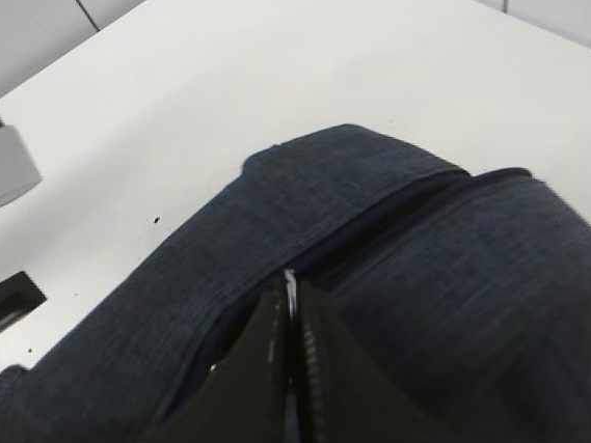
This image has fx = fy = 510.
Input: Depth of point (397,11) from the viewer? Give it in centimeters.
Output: 50.8 cm
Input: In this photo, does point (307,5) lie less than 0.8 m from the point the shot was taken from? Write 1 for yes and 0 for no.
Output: 1
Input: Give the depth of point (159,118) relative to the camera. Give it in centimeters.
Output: 52.8 cm
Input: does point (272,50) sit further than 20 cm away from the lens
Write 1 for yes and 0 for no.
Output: 1
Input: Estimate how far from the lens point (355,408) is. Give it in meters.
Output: 0.072 m
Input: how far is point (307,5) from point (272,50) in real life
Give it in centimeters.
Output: 7.4 cm
